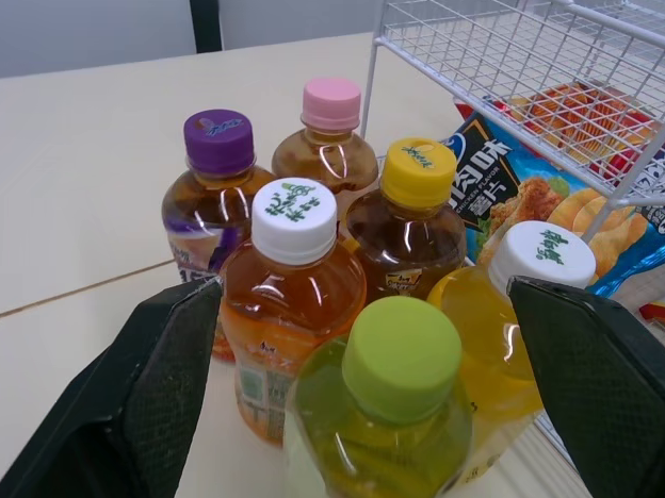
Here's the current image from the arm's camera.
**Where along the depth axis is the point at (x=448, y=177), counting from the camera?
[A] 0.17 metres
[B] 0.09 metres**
[A]

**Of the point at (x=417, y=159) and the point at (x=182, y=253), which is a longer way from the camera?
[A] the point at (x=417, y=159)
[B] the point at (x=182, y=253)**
[B]

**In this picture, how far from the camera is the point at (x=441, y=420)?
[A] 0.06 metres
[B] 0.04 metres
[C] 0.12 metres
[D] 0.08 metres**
[C]

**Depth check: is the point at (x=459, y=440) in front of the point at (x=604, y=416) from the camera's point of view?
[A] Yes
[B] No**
[B]

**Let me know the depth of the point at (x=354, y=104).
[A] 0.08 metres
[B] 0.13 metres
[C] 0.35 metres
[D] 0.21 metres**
[D]

